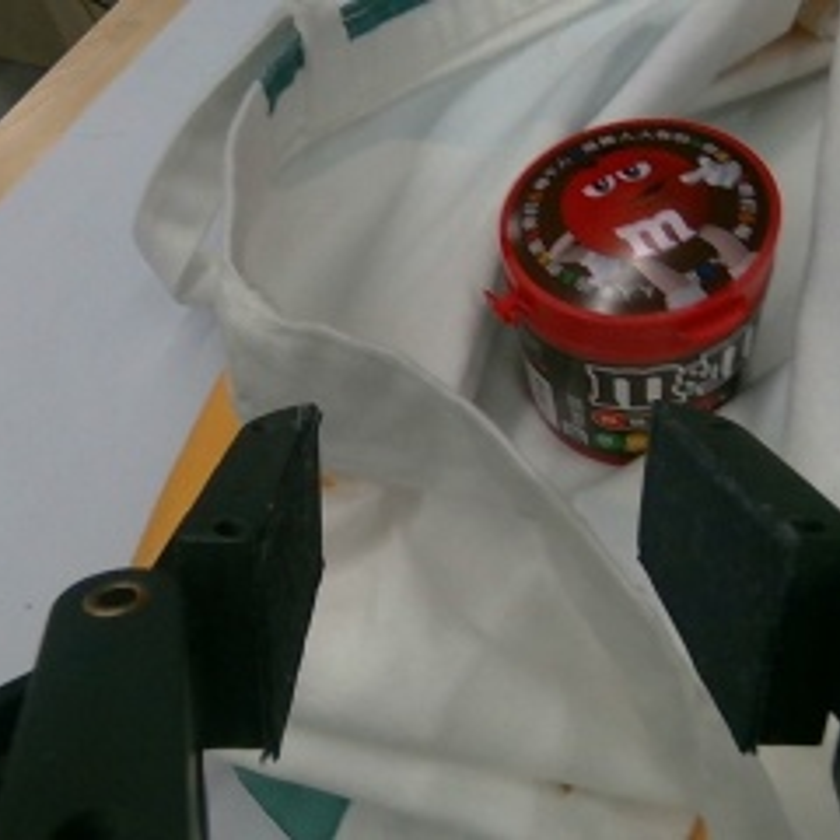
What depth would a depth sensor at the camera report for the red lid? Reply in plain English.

173mm.

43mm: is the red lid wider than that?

yep

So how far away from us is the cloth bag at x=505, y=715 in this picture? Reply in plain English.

154mm from the camera.

